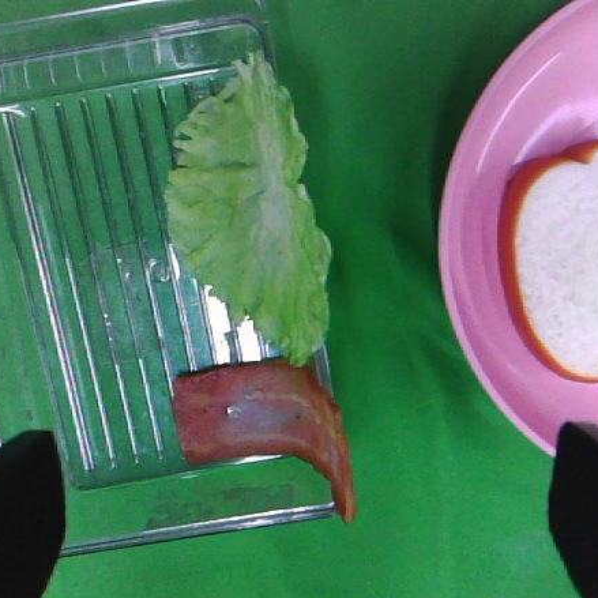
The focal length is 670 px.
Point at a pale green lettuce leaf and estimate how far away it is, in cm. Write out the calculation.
Position in the image: (247, 237)
Edges: (216, 94), (273, 341)
Span in the image = √((273 − 216)² + (341 − 94)²) = 253 px
Real span ≈ 10.5 cm
Distance from the camera = focal length × real span ÷ span in the image = 670 × 10.5 ÷ 253 = 27.8 cm
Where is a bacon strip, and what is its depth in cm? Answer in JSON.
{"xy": [262, 407], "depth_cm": 29.7}
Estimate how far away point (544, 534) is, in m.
0.311
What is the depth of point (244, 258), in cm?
28.6
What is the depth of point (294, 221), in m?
0.228
